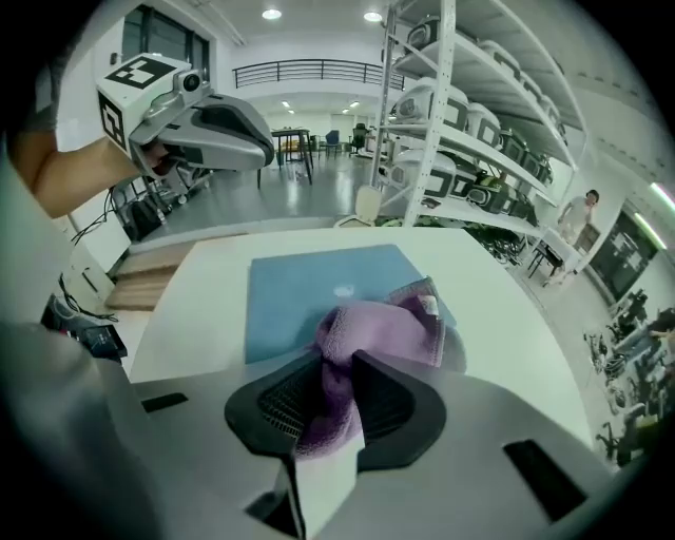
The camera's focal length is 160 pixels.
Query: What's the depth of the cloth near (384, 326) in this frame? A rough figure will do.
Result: roughly 0.12 m
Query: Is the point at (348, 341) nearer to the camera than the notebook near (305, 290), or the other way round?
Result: the point at (348, 341)
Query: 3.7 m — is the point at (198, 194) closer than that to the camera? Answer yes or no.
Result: yes
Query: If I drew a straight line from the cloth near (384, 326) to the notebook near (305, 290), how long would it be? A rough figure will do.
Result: roughly 0.10 m
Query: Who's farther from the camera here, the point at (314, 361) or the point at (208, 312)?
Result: the point at (208, 312)
